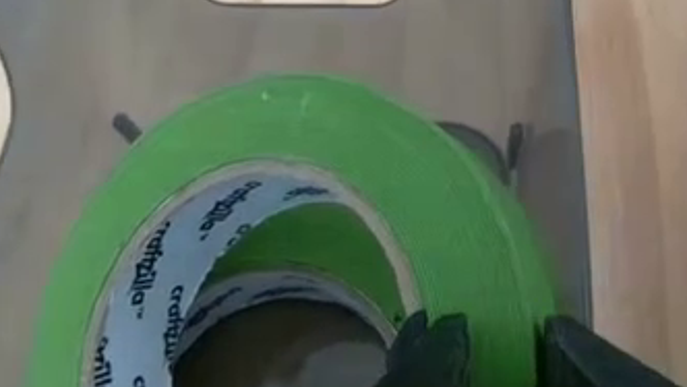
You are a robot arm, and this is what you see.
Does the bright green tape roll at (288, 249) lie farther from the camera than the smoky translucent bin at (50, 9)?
No.
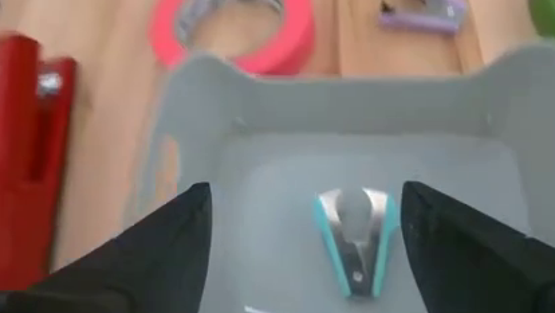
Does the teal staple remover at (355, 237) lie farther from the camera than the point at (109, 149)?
No.
